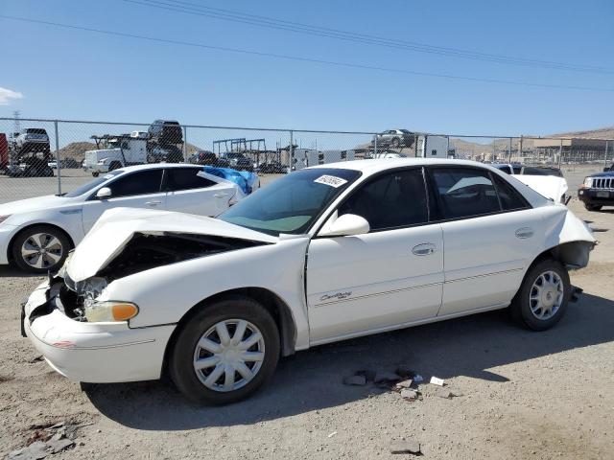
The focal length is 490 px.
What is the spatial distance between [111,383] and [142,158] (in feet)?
50.6

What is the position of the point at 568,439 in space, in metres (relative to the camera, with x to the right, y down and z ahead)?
(1.53, 1.23, 2.88)

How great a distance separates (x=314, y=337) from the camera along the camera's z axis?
3.49 m

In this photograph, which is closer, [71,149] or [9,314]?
[9,314]

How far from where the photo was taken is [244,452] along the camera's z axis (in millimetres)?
2719

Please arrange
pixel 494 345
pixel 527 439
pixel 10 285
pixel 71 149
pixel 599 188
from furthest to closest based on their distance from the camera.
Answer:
pixel 71 149 > pixel 599 188 > pixel 10 285 > pixel 494 345 > pixel 527 439

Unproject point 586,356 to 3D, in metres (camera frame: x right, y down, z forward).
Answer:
(2.29, 1.04, 4.02)

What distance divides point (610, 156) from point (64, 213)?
31261mm

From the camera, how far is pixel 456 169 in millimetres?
4293

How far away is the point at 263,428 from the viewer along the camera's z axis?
9.70 ft

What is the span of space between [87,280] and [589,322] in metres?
4.54

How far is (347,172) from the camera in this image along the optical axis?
157 inches

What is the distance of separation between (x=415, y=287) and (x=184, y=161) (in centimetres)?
948

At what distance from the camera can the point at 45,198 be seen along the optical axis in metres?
7.42

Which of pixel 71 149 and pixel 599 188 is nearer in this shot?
pixel 599 188

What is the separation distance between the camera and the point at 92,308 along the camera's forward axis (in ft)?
9.53

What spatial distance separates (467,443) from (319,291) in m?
1.29

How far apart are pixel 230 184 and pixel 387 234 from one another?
5235 millimetres

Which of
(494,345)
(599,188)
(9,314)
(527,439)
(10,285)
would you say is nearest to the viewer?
(527,439)

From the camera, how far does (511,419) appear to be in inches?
121

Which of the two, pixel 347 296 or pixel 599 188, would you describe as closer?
pixel 347 296

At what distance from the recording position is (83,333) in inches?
113

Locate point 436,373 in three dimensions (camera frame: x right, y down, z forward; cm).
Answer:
(97, 108, 370)
